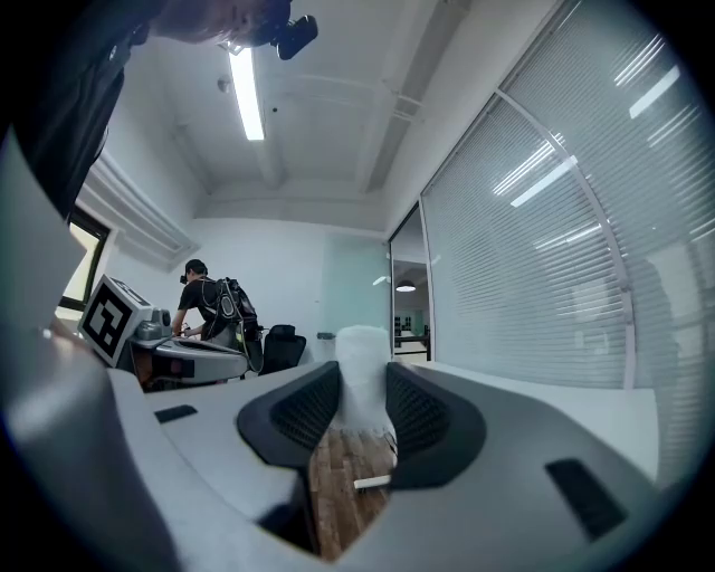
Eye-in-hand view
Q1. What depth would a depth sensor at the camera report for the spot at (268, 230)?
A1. around 2.10 metres

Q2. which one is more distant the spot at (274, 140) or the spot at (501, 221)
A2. the spot at (274, 140)

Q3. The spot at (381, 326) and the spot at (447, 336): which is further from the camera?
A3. the spot at (381, 326)

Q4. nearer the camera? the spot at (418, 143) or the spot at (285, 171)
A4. the spot at (418, 143)

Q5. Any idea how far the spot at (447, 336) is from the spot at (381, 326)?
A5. around 1.06 metres

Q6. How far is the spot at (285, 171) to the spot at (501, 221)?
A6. around 3.00 metres

